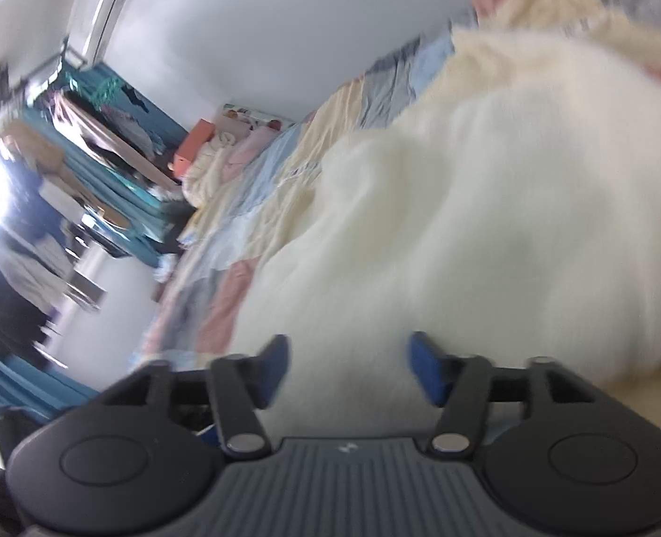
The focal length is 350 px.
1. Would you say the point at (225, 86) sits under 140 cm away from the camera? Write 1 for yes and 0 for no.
0
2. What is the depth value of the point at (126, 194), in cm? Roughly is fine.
160 cm
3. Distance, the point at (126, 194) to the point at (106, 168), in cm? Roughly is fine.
23 cm
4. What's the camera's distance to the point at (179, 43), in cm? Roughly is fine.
169 cm
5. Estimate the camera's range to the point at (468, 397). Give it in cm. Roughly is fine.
7 cm
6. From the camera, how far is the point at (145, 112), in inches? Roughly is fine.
69 in
